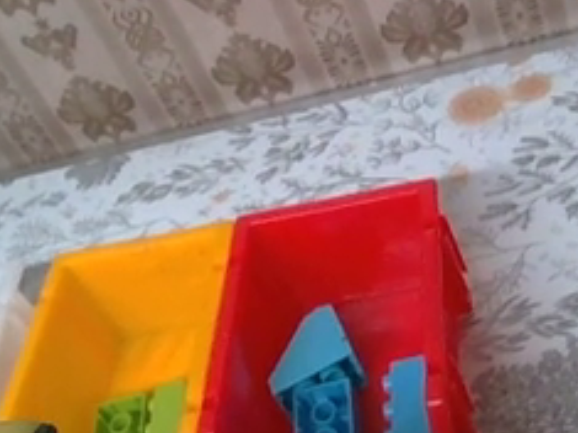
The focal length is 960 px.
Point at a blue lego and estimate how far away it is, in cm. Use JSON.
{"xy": [316, 353], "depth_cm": 51.9}
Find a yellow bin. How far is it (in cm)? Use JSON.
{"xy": [126, 316], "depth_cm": 60.1}
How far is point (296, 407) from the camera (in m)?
0.503
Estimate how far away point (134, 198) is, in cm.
72.9
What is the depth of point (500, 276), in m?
0.563
